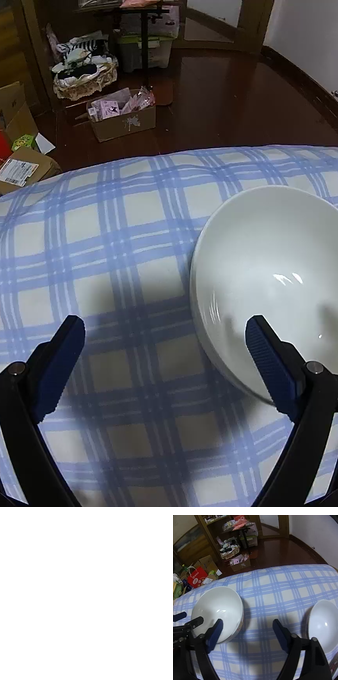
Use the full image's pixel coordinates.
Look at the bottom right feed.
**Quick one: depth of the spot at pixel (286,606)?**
182 mm

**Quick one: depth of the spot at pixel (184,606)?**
238 mm

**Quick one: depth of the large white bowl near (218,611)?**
194 mm

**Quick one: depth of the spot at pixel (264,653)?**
138 mm

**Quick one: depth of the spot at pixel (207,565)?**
784 mm

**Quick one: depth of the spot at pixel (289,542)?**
1247 mm

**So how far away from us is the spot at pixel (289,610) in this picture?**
176 mm

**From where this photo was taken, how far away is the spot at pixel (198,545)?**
730 mm

